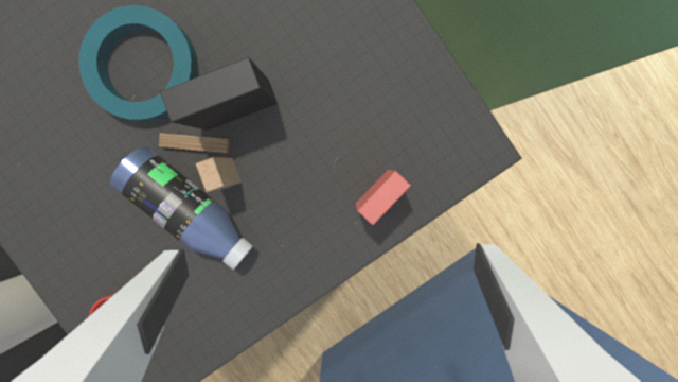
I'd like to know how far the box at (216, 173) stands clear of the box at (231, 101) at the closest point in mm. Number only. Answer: 35
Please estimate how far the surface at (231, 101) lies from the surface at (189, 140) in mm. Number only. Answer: 113
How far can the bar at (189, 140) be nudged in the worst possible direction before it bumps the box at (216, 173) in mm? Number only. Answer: 6
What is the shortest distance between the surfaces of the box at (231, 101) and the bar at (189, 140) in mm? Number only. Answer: 7
